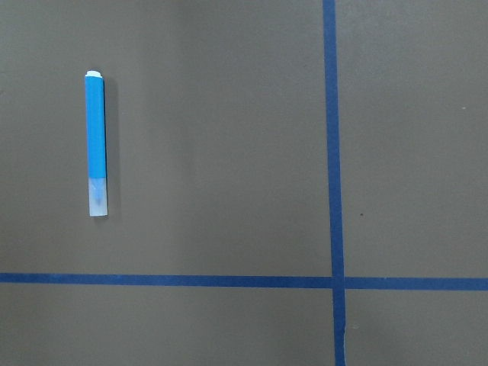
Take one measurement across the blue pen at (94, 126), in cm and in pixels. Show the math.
Physical span ≈ 13.4 cm
Opposite edges: (93, 71), (98, 215)
Span in the image = √((98 − 93)² + (215 − 71)²) = 144 px
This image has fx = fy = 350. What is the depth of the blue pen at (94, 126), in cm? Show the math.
Depth = focal length × physical span / span in the image = 350 × 13.4 / 144 = 32.6 cm
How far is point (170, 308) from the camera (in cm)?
32.5
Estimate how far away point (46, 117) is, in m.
0.346
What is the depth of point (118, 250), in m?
0.333
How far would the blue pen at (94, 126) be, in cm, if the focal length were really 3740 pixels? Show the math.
Depth = focal length × physical span / span in the image = 3740 × 13.4 / 144 = 348.0 cm
